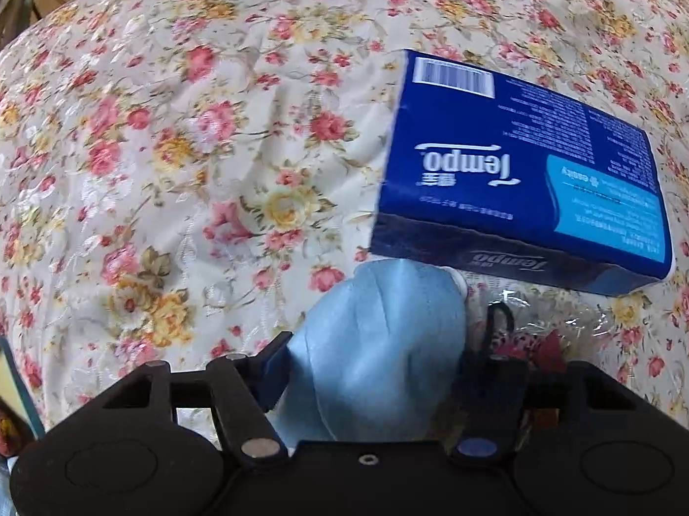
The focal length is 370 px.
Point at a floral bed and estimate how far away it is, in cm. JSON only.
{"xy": [170, 155], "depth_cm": 17.5}
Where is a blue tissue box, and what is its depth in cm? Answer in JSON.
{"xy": [520, 179], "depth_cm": 13.7}
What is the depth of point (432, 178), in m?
0.14
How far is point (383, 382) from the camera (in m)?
0.11
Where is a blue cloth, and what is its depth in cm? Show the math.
Pixel: (381, 347)
Edge pixels: (268, 360), (465, 345)
Apparent span = √((465 - 268)² + (360 - 345)²) = 198 px
Real span ≈ 6.4 cm
Distance from the camera = focal length × real span / apparent span = 370 × 6.4 / 198 = 12.0 cm
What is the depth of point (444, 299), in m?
0.12
